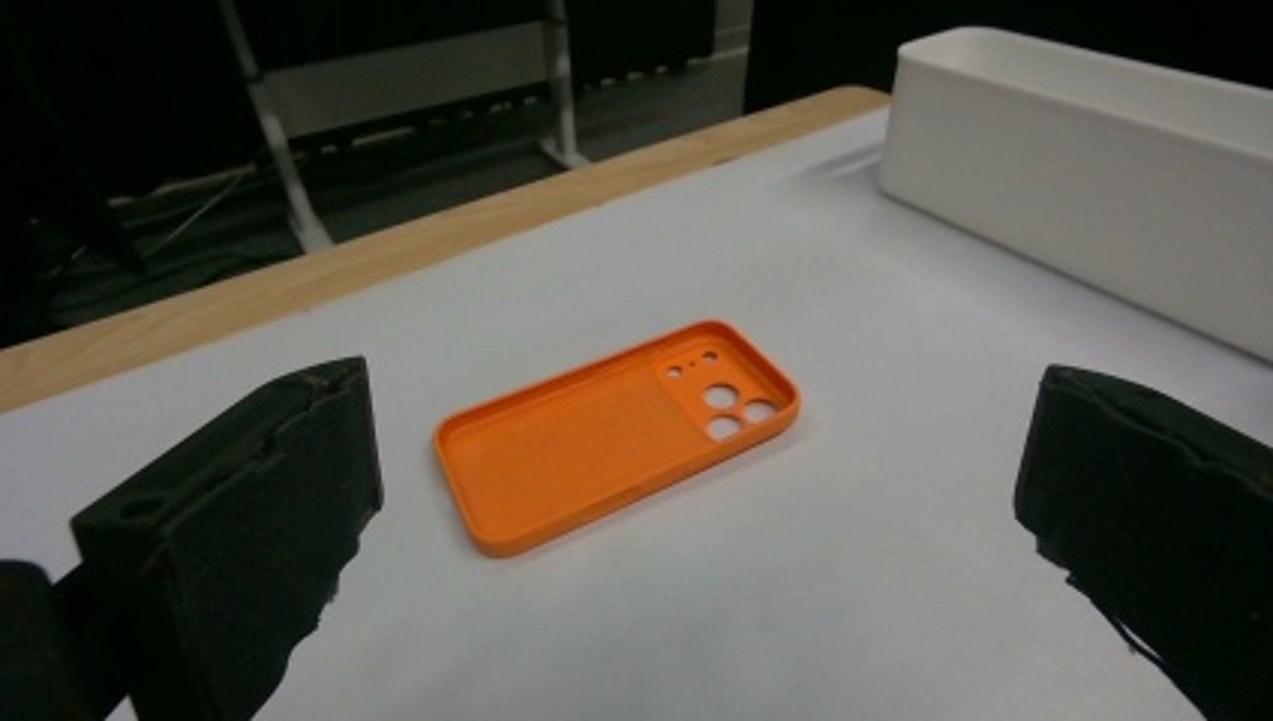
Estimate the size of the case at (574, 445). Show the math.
Actual span: about 15.3 cm
Opposite edges: (455, 497), (770, 362)
Span in pixels = sqrt((770 - 455)^2 + (497 - 362)^2) = 343 px
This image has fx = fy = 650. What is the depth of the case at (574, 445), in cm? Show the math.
Depth = focal length * actual span / span in pixels = 650 * 15.3 / 343 = 29.0 cm
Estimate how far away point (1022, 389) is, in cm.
30.9
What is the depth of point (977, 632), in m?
0.219
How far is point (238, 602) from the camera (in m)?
0.061
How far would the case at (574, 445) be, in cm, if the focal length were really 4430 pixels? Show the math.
Depth = focal length * actual span / span in pixels = 4430 * 15.3 / 343 = 197.6 cm
